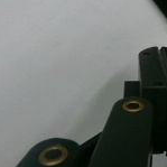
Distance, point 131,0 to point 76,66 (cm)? Around 5.2 cm.
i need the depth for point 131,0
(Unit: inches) Around 5.4 in.
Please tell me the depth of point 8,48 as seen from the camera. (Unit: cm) Around 13.3 cm.
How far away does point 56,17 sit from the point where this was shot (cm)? Around 13.8 cm.
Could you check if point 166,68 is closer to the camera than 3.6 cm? No.
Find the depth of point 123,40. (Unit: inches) Around 5.0 in.
